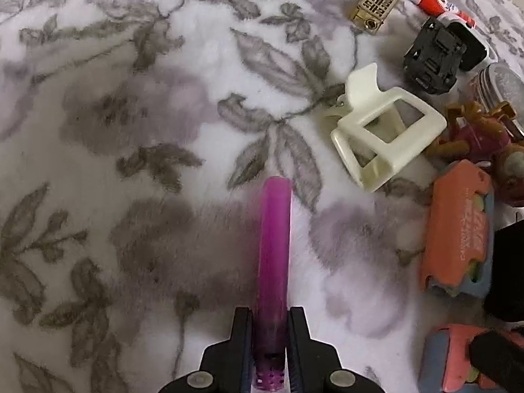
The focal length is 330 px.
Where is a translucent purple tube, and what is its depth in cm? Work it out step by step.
Location: (274, 252)
Edges: (268, 391), (275, 177)
Span in the image = sqrt((275 - 268)^2 + (391 - 177)^2) = 214 px
Physical span: about 8.2 cm
Distance from the camera = focal length * physical span / span in the image = 330 * 8.2 / 214 = 12.6 cm
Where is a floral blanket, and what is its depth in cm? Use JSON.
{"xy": [81, 135], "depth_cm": 12.8}
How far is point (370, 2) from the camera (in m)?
0.171
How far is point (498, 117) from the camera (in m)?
0.146
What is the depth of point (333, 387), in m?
0.074
